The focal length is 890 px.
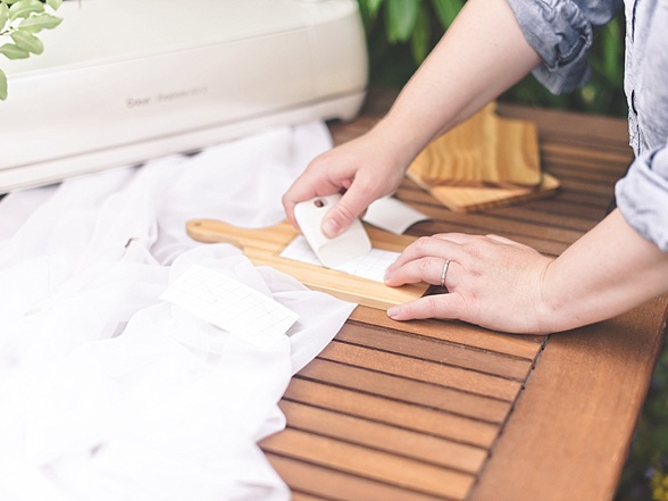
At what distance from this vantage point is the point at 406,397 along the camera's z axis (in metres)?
0.88

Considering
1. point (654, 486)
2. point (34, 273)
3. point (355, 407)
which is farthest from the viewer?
point (654, 486)

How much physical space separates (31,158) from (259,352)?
512 millimetres

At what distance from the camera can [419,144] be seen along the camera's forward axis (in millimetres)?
1207

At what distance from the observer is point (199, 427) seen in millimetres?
806

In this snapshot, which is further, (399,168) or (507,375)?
(399,168)

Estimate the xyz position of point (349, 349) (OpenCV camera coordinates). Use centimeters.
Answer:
(2, 11, 96)

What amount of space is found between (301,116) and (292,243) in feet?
1.18

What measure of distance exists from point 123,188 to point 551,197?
622 millimetres

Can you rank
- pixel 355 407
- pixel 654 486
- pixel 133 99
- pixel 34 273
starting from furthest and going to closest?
pixel 654 486 → pixel 133 99 → pixel 34 273 → pixel 355 407

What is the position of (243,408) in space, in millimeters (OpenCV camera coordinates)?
(-84, 147, 830)

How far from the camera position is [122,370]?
87 centimetres

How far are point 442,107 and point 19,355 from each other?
63 cm

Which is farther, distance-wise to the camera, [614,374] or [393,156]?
[393,156]

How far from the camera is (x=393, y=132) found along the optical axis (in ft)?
3.90

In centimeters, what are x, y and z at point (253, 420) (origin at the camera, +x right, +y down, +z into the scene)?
(-7, 16, 82)

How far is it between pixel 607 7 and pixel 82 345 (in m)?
0.80

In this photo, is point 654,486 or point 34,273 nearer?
point 34,273

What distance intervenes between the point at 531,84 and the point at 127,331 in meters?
1.26

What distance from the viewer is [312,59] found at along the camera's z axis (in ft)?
4.59

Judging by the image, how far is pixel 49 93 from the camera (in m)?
1.19

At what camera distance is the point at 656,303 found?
1.04 meters

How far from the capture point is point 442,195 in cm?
129
